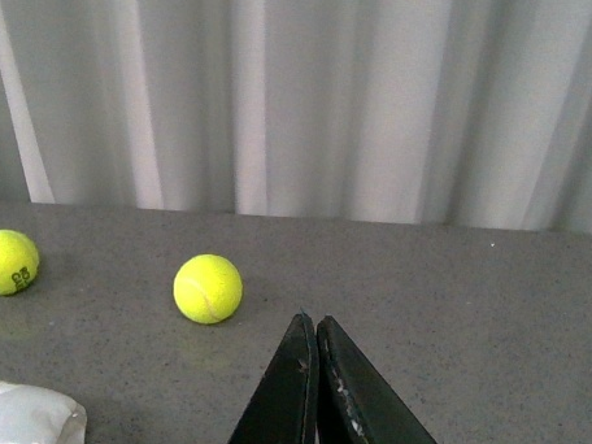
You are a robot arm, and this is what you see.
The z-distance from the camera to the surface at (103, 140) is 0.693 metres.
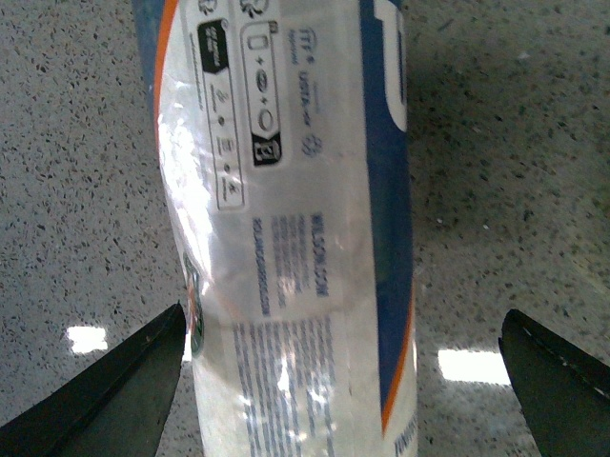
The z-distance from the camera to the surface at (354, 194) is 0.085 metres.
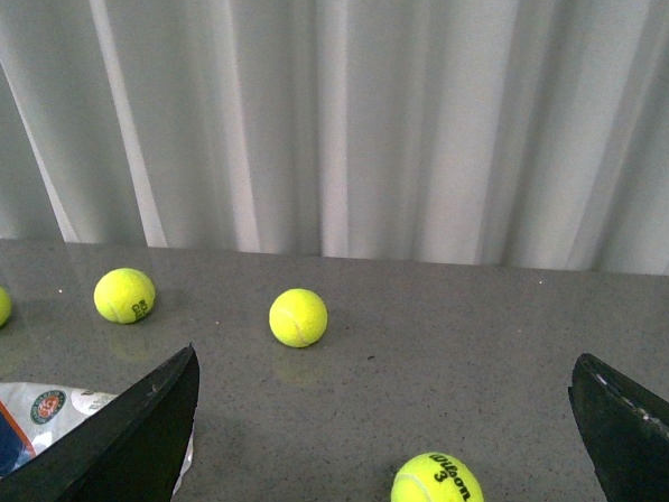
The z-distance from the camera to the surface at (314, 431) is 0.422 metres.
